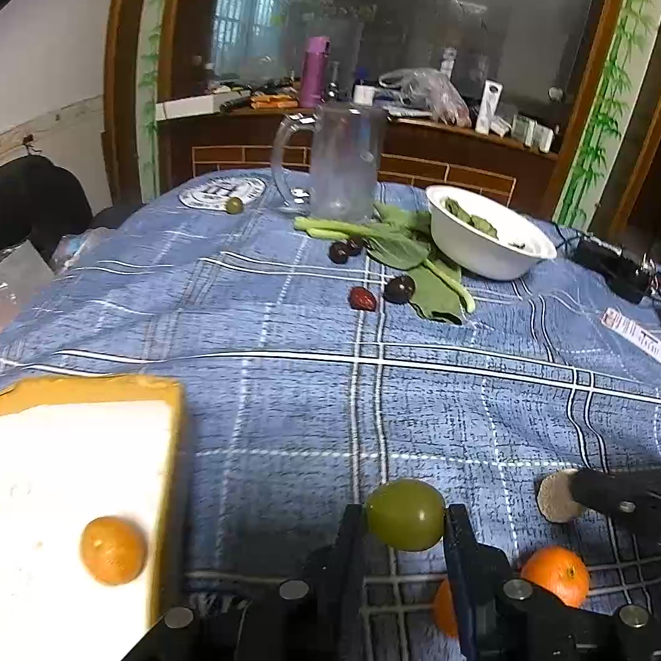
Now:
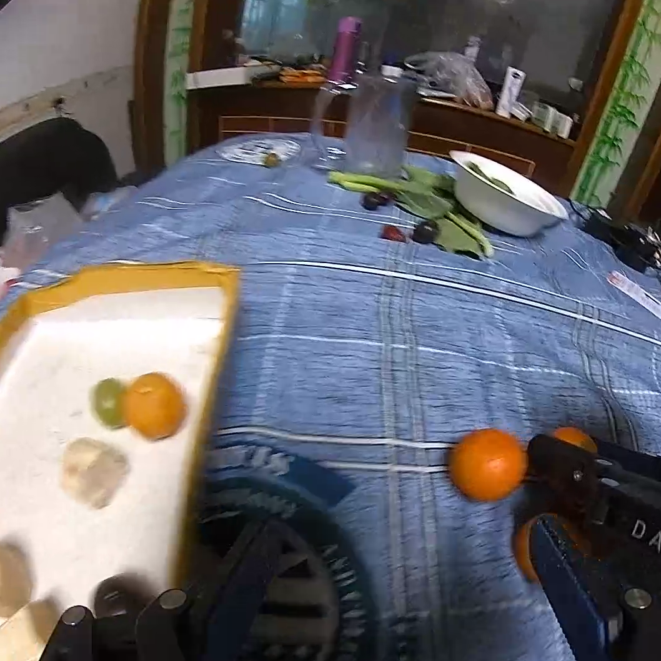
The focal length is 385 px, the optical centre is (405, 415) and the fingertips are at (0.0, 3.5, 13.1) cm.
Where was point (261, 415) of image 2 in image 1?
[222, 557]
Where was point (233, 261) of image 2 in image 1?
[185, 350]
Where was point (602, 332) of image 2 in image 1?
[599, 400]
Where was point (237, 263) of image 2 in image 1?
[188, 352]
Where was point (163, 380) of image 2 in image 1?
[112, 529]
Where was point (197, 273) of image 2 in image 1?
[137, 388]
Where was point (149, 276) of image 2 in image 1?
[88, 390]
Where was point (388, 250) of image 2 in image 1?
[357, 323]
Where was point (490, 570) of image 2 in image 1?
out of view
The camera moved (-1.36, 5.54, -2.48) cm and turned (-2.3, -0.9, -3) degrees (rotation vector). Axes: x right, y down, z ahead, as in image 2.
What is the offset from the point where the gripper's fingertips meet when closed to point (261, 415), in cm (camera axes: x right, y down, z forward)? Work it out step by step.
Same point in image 1: (222, 557)
Lens distortion: too large to triangulate
Estimated depth ~ 18.7 cm
Right of the camera ~ -7.4 cm
Down from the camera ~ 0.0 cm
From the fingertips = (right, down, depth) - fingertips = (-7.4, 0.0, 18.7) - (0.0, 3.5, 13.1) = (-7.4, -3.5, 5.6) cm
Is that point where the fingertips would close? no
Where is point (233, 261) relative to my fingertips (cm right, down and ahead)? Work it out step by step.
Same point in image 1: (185, 350)
Lens distortion: too large to triangulate
Estimated depth ~ 25.4 cm
Right of the camera ~ -13.0 cm
Down from the camera ~ -11.7 cm
From the fingertips = (right, down, depth) - fingertips = (-13.0, -11.7, 25.4) - (0.0, 3.5, 13.1) = (-13.0, -15.2, 12.3) cm
Is that point where the fingertips would close? no
